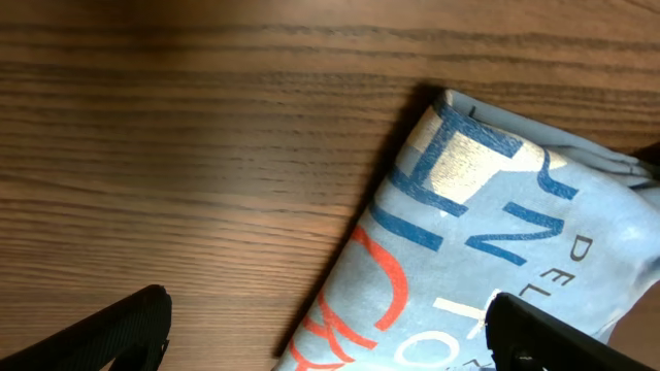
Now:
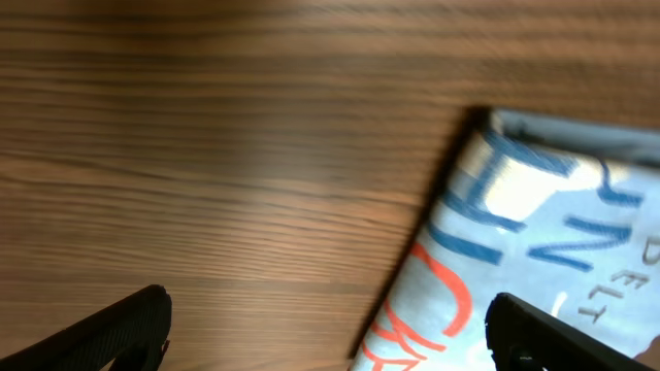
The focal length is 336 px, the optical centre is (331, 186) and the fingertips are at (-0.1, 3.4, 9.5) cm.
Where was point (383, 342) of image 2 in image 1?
[312, 338]
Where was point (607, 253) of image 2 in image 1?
[540, 244]
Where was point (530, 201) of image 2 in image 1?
[474, 180]
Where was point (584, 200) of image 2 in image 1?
[524, 184]
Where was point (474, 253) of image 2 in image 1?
[415, 236]
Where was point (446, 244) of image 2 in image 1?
[387, 225]
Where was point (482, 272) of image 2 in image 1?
[420, 258]
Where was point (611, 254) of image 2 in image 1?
[543, 246]
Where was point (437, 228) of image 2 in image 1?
[380, 208]
